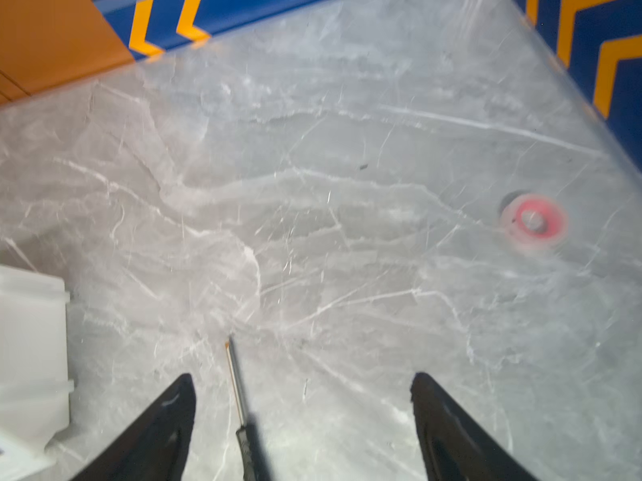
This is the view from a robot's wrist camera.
[request] Is there a small red-ringed disc in view? Yes or no?
[reply] yes
[request] what depth is the spot at pixel column 470, row 304 at
[centimeters]
[reply] 25.4 cm
[request] What depth would a depth sensor at the camera report for the spot at pixel column 552, row 269? [centimeters]
[reply] 25.7 cm
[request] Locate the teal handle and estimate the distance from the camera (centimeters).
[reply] can't see any teal handle
